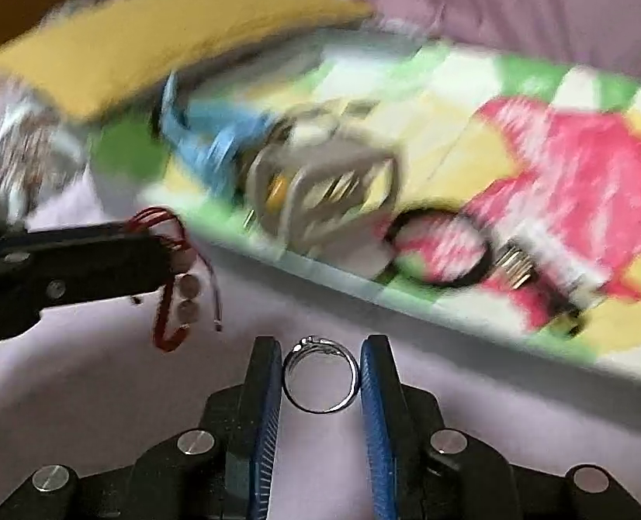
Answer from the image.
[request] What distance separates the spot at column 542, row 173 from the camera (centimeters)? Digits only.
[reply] 25.3
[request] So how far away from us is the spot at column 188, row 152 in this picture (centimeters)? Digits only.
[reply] 23.5
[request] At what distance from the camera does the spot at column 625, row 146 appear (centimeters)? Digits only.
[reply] 25.8
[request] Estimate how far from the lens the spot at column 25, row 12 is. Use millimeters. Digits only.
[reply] 1822
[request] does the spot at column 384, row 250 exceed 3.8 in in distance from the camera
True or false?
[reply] True.
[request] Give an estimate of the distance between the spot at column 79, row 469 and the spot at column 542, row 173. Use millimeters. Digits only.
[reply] 272
